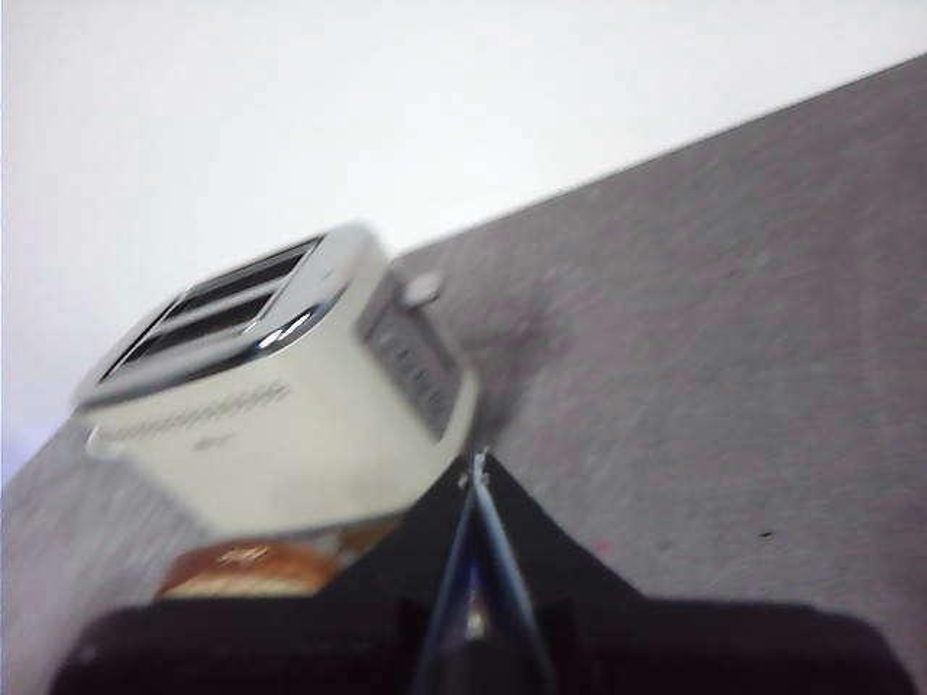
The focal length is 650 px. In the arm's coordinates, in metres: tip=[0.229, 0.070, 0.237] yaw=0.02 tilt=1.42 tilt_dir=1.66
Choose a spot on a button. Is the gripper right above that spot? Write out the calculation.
Button: at (423, 290)
Where the gripper would land: below the picture
Offset right in the picture: about -0.074 m
Offset up in the picture: about 0.305 m
Picture right, in the arm's axes = (cos(yaw), sin(yaw)) = (cos(0.02), sin(0.02)) = (1.000, 0.020)
Picture up, in the arm's axes = (-sin(yaw), cos(yaw)) = (-0.020, 1.000)
Move = offset right * picture right + offset up * picture up = -0.074 * (1.000, 0.020) + 0.305 * (-0.020, 1.000) = (-0.080, 0.304) m
Goal = tip + move = (0.229, 0.070) + (-0.080, 0.304) = (0.149, 0.374) m
Distance to move = sqrt((-0.080)^2 + 0.304^2) = 0.314 m
Lined up (within 0.02 m)? 0.314 >= 0.02, so no
